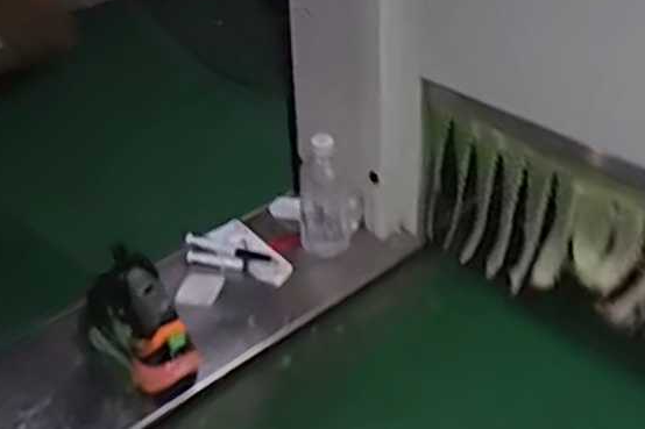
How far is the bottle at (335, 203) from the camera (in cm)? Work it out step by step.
Opposite edges: (327, 133), (327, 258)
Physical size ≈ 17.2 cm
Apparent size = 258 - 133 = 125 px
Focal length ≈ 800 px
Distance from the camera = focal length × physical size / apparent size = 800 × 17.2 / 125 = 110.1 cm
